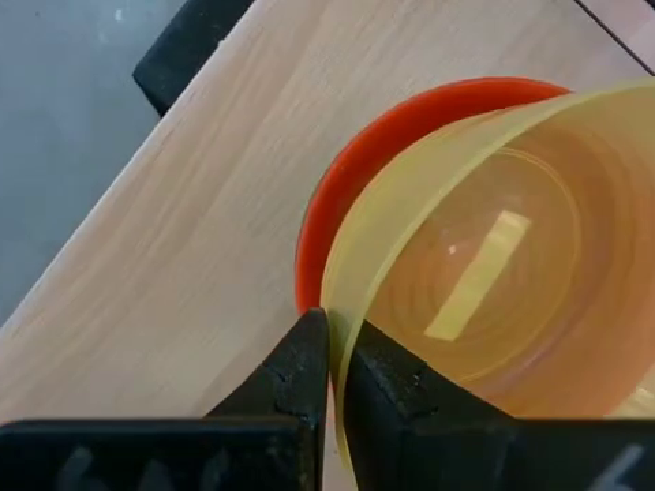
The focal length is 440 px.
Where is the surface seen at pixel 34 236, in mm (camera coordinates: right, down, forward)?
(-755, -23, 1075)

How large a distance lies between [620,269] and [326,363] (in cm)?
11.8

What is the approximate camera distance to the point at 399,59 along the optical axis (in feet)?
0.611

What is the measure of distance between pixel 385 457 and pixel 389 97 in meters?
0.154

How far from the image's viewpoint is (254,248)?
190 millimetres

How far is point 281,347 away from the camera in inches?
3.19

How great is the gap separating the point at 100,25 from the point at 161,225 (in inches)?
43.70

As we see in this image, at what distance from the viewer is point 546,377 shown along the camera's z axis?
0.505ft

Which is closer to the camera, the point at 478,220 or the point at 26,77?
the point at 478,220

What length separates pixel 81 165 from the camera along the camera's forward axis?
41.94 inches

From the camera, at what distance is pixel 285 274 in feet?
0.631

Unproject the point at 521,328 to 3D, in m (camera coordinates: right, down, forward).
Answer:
(0.066, 0.028, 0.155)

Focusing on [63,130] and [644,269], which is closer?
[644,269]

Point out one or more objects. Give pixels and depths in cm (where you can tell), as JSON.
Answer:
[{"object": "orange bowl", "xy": [319, 224]}, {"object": "yellow bowl", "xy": [505, 259], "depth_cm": 14.9}]

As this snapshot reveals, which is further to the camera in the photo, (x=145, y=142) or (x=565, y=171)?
(x=145, y=142)

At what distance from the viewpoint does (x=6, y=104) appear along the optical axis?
3.395 ft

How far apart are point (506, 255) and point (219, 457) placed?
13.3 centimetres

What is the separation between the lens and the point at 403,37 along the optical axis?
0.185 meters
